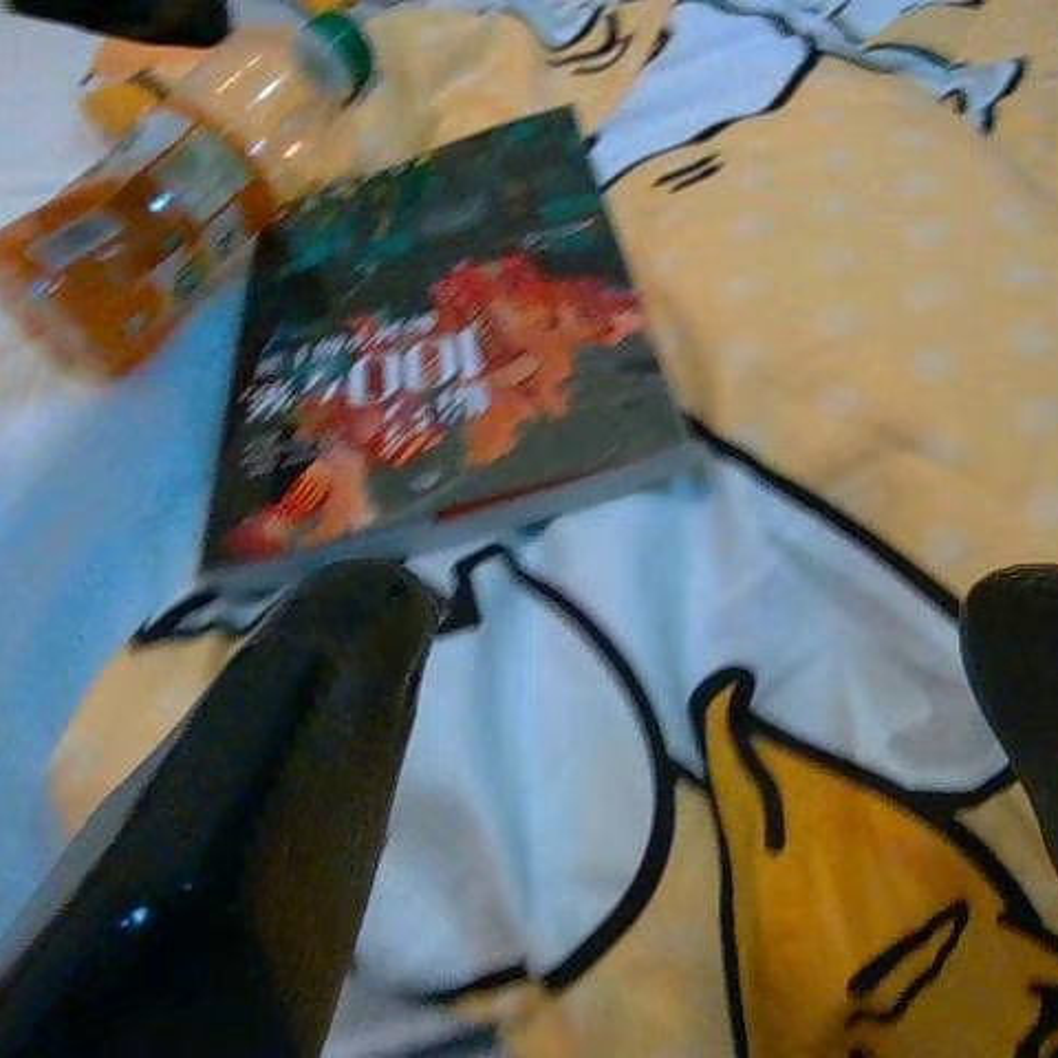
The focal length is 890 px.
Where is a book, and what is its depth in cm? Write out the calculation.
Position in the image: (446, 353)
Opposite edges: (228, 423), (631, 286)
Size in the image = √((631 − 228)² + (423 − 286)²) = 426 px
Physical size ≈ 13.4 cm
Distance = focal length × physical size ÷ size in the image = 890 × 13.4 ÷ 426 = 28.0 cm
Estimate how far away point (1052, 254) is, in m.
0.27
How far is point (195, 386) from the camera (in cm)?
30.8
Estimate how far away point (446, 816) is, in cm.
20.7
